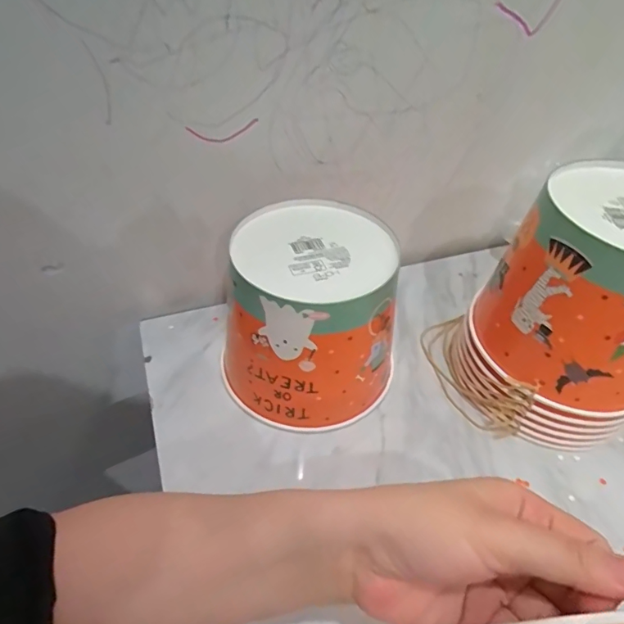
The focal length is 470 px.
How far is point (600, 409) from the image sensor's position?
0.35 m

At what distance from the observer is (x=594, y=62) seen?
1.516 ft

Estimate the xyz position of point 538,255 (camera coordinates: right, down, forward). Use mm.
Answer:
(161, -40, 332)

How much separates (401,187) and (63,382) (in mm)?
430

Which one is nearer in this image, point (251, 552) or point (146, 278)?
point (251, 552)

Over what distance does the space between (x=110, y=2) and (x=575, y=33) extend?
404 millimetres

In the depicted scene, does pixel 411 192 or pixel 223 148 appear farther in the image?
pixel 411 192

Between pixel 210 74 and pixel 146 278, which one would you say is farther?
pixel 146 278

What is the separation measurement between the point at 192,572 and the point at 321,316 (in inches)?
6.67

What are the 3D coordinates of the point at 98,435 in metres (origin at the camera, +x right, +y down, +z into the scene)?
(-0.273, 0.158, 0.598)

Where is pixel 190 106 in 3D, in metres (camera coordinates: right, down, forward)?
(-0.094, -0.158, 0.361)

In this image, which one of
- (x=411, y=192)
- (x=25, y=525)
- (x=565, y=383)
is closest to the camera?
(x=25, y=525)

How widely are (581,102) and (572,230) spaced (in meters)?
0.26

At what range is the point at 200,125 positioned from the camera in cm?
37.6

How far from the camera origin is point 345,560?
224mm

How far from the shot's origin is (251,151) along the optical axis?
1.324ft

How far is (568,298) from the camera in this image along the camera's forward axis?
0.32 metres

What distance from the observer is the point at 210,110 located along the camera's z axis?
0.37 meters

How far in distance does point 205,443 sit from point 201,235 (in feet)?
0.62

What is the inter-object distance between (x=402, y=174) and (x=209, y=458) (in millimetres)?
324

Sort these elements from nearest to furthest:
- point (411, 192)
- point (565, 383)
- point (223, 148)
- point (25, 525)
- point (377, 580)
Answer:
point (377, 580) → point (25, 525) → point (565, 383) → point (223, 148) → point (411, 192)

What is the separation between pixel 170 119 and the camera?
35.8 cm

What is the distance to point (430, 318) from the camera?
49.8 cm
